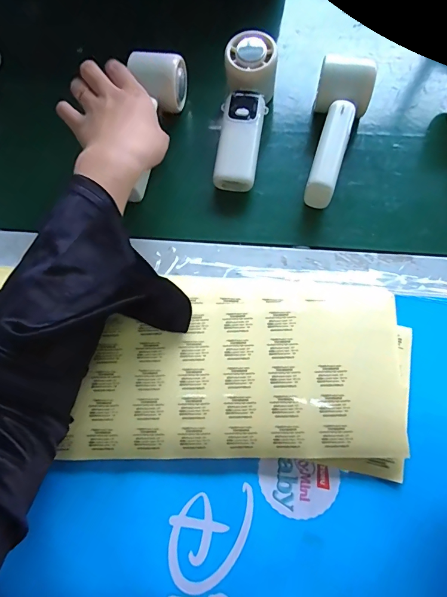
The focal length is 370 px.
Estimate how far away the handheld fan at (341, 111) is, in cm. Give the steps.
Opposite edges: (351, 57), (321, 209)
True span: about 15.8 cm
Span in the image = sqrt((351 - 321)^2 + (209 - 57)^2) = 155 px
Depth = focal length * true span / span in the image = 370 * 15.8 / 155 = 37.7 cm
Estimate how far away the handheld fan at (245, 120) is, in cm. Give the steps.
Opposite edges: (253, 29), (238, 192)
True span: about 17.7 cm
Span in the image = sqrt((253 - 238)^2 + (192 - 29)^2) = 164 px
Depth = focal length * true span / span in the image = 370 * 17.7 / 164 = 39.9 cm
